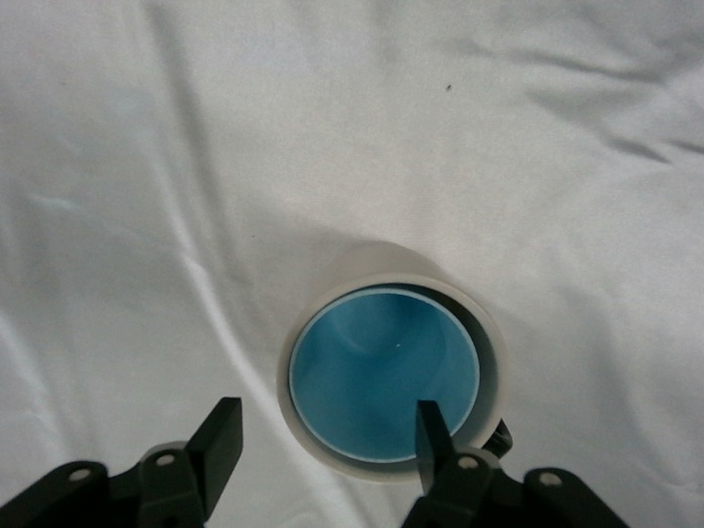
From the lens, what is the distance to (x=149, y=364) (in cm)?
26.2

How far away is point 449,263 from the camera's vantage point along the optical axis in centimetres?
24.7

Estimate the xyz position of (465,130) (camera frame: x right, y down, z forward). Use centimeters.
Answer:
(6.0, -7.5, 23.0)

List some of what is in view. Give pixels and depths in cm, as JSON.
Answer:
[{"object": "white mug", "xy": [387, 276], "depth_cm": 16.6}, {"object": "blue cup", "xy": [383, 380], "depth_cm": 22.4}]

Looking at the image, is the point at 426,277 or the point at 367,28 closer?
the point at 426,277

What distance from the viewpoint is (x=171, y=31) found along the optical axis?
21.8 centimetres

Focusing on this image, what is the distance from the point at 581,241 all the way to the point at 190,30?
0.792 feet

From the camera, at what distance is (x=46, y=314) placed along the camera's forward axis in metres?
0.253

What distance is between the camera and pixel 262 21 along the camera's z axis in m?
0.217

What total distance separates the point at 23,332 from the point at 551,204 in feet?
1.054

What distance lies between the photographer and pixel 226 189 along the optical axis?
23.7 cm

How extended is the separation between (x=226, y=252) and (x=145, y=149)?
70 millimetres

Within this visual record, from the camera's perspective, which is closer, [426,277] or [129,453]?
[426,277]

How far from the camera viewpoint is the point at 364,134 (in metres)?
0.230

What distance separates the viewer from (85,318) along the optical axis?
25.4 cm

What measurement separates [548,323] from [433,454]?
166 mm

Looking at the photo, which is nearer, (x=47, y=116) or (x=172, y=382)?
(x=47, y=116)

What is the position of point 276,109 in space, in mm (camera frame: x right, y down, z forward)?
(-42, -85, 227)
